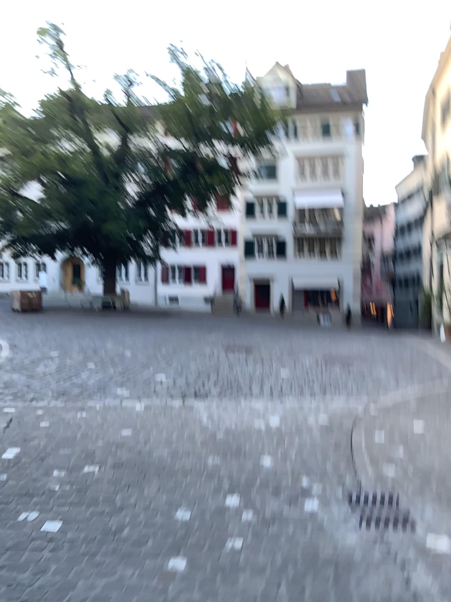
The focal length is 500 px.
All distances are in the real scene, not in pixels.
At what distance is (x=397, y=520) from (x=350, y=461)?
0.90 meters

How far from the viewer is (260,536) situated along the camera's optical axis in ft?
8.98

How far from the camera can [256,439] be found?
4.31 meters

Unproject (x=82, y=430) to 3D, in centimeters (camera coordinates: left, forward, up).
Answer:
(127, 447, -121)

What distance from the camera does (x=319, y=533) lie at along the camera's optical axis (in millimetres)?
2783

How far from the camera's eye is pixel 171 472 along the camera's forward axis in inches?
141

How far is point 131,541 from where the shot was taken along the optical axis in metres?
2.65

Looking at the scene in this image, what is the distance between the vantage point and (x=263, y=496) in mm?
3248

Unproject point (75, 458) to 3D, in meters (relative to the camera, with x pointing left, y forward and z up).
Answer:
(1.13, 3.80, -1.24)

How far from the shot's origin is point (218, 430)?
14.9 ft

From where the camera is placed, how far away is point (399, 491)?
333 centimetres

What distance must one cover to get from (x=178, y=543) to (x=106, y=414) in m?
2.52

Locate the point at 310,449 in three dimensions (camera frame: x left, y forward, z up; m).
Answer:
(-0.70, 4.09, -1.26)

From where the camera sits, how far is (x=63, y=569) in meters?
2.38

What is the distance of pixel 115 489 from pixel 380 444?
7.17ft
